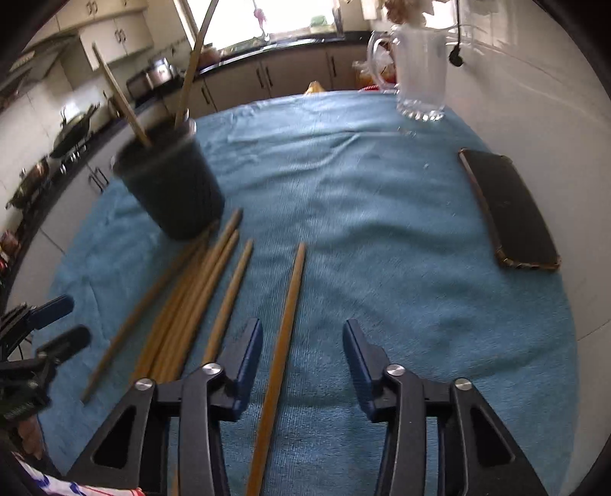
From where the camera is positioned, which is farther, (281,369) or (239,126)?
(239,126)

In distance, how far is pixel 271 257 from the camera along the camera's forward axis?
0.573 feet

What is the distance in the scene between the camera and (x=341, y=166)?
0.220m

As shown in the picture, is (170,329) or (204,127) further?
(204,127)

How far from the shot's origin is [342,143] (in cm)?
24.5

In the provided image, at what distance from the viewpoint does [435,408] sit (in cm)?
6.2

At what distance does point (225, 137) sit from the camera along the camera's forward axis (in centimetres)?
32.1

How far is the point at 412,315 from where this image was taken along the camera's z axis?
13.1cm

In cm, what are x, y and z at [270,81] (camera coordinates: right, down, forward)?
(-17.5, -104.1, 103.3)

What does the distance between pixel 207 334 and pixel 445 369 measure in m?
0.156

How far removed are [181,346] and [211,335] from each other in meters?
0.025

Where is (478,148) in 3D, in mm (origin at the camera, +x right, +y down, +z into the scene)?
(231, -151, 213)

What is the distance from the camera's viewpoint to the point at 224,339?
0.144 metres

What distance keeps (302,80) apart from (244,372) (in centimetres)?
142.3

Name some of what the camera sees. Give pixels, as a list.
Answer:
- clear glass jug (420, 76)
- dark phone (508, 210)

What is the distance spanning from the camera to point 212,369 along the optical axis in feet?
0.246

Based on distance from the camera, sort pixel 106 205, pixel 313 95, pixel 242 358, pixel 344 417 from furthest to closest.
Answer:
pixel 313 95
pixel 106 205
pixel 344 417
pixel 242 358

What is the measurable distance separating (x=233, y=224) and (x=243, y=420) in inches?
6.08
